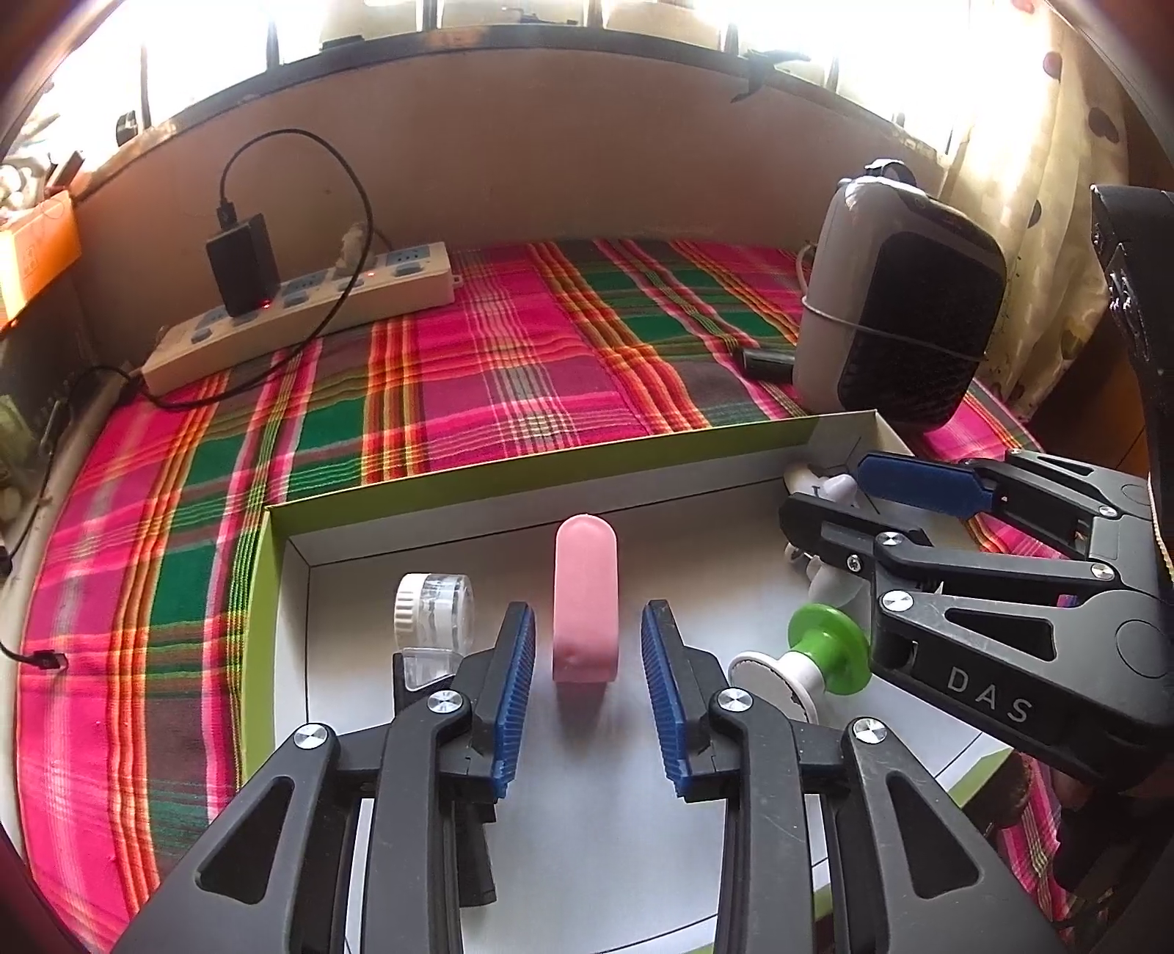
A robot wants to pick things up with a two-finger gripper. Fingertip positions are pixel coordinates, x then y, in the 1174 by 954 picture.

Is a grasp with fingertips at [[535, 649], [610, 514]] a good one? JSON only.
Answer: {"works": false, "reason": "blocked"}

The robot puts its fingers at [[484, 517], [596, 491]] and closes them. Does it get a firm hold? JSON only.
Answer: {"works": false, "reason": "misses"}

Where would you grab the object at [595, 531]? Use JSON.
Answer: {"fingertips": [[519, 613], [638, 614]]}

